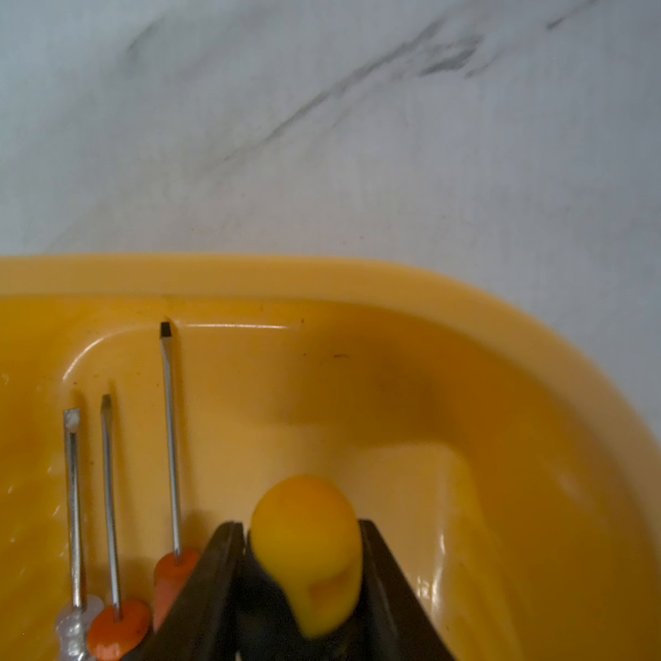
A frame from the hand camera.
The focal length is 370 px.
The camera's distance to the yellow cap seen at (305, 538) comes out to 0.07 m.
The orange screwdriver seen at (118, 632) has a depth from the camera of 0.12 m.
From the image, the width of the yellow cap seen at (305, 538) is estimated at 0.02 m.
